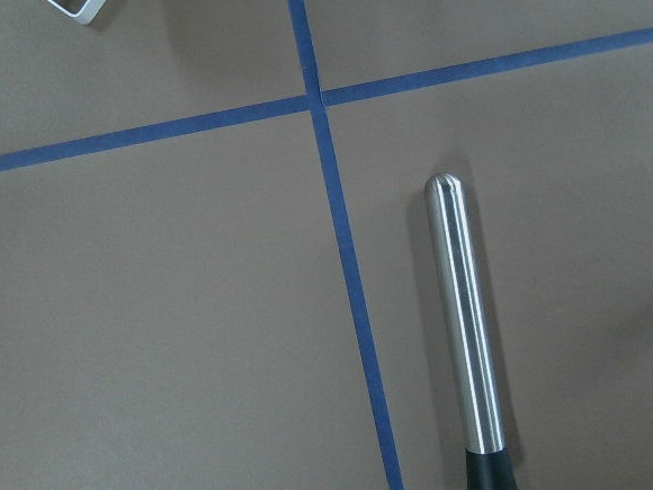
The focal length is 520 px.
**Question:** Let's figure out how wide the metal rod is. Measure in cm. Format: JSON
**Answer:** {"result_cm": 2.3}

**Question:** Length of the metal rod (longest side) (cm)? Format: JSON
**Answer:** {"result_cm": 17.4}

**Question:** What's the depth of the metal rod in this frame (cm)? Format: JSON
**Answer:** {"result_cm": 32.0}

